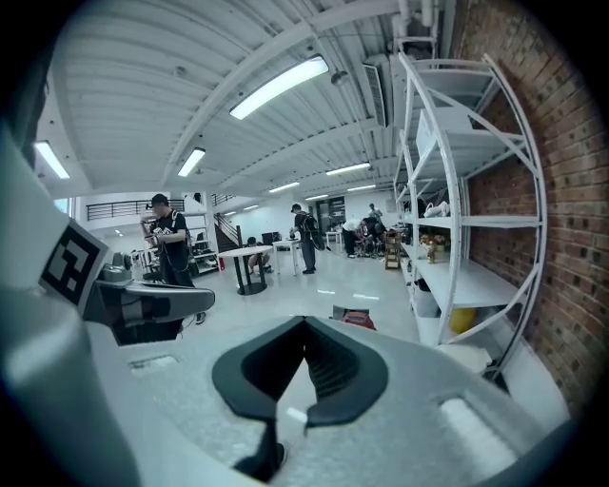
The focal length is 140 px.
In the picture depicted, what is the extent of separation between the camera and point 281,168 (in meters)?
3.904

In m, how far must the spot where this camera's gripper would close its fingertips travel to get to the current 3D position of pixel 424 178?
1.658

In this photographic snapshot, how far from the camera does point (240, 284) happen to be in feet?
7.464

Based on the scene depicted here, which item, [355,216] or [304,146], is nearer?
[304,146]

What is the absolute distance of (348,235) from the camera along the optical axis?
4.217m

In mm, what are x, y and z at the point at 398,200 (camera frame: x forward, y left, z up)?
(2486, -1801, 877)

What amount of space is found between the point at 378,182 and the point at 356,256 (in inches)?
118.40

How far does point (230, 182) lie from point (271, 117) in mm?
2667

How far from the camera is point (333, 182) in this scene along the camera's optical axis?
484.5 cm

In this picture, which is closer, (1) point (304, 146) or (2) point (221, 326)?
(2) point (221, 326)

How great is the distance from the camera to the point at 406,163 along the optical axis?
122.6 cm

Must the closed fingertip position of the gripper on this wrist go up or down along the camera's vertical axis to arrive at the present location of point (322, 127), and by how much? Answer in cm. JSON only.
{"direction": "up", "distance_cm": 226.4}

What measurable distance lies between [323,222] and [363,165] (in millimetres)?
2485

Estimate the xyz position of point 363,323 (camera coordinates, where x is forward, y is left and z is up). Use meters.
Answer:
(0.760, -0.335, -0.469)

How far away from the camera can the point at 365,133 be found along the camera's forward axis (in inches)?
98.17

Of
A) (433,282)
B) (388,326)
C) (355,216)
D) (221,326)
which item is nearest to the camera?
(433,282)

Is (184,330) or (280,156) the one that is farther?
(280,156)

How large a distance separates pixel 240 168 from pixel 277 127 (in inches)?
71.97

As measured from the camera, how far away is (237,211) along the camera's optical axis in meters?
5.311

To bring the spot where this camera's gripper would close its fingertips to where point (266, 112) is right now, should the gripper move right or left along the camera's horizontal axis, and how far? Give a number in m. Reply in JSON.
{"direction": "left", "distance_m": 0.603}

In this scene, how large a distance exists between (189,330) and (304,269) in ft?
8.280

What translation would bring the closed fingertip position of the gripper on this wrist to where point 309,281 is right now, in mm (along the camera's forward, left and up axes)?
(2568, -70, -633)

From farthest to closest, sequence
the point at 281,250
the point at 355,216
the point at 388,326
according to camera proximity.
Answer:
the point at 281,250, the point at 355,216, the point at 388,326

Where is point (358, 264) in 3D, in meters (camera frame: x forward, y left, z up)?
(3.319, -1.240, -0.481)

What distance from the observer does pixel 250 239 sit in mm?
3190

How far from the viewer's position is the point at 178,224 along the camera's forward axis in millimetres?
1356

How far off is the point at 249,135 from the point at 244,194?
2832 mm
